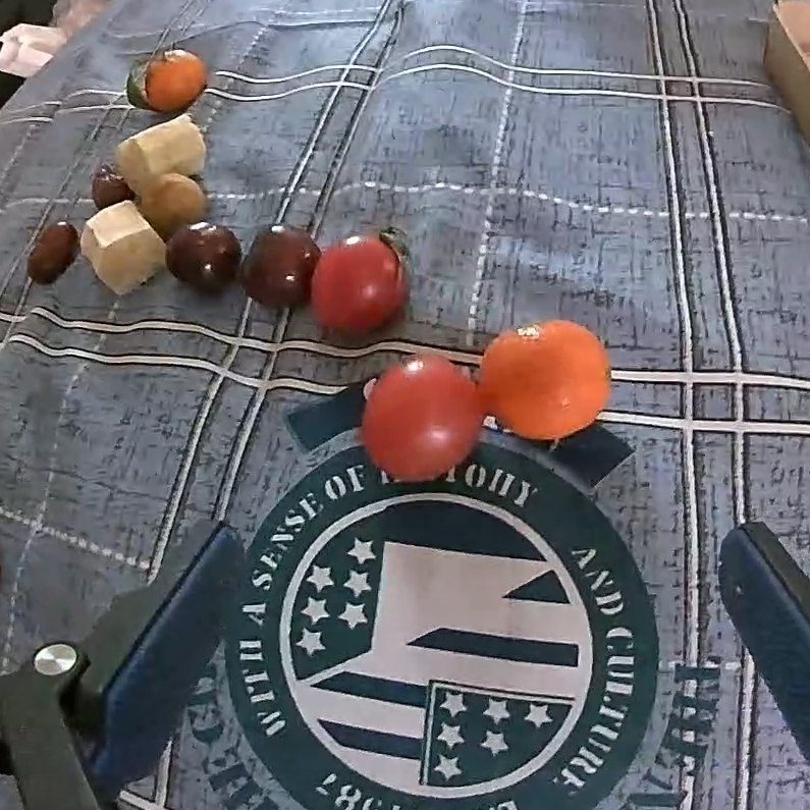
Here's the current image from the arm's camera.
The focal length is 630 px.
Q1. If this shot were displayed mirrored, like a selfie preview, is the orange at x=547, y=381 on the left or right of the tomato at x=360, y=284?
A1. Left

Q2. Sweeping a sheet leftward across the whole view, which ends up covered first: the tomato at x=360, y=284 or the orange at x=547, y=381?
A2. The orange

